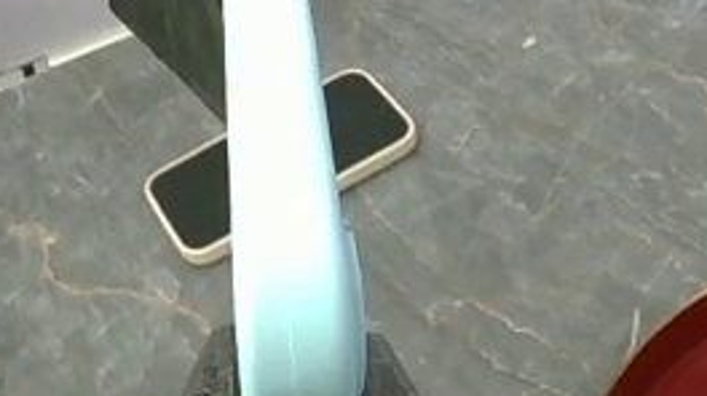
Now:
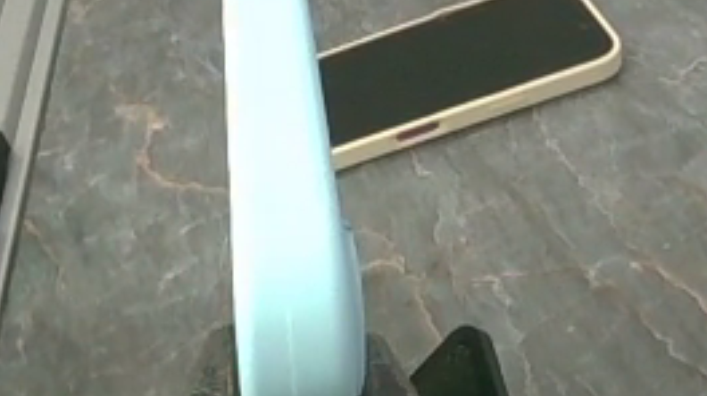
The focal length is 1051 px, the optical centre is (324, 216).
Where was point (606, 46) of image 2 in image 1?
[404, 128]
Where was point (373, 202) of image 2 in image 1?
hidden
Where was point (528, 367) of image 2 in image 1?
hidden
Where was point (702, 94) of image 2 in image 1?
[480, 156]
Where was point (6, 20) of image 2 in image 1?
out of view
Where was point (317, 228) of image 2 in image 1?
moved
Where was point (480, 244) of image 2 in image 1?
hidden
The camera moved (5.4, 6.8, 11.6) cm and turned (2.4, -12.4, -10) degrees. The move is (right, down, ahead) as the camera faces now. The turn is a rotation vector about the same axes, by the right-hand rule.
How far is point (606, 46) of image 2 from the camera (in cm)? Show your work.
Match in image 1: (404, 128)
Lens distortion: small
Corrected for the turn = (404, 128) rotated by (-2.4, 12.4, 10) degrees = (650, 206)
Parallax in y = 206 - 46 = 160 px
Pixels from centre = 206 - 216 = -10 px
Depth = (focal length * move down - pixels from centre * move ahead) / parallax = (1051 * 6.8 - (-10) * 11.6) / 160 = (7146.8 - (-116)) / 160 = 7262.8 / 160 = 45.4 cm
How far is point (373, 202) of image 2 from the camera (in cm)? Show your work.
Match in image 1: hidden, so can't triangulate
Depth ~ 44.1 cm
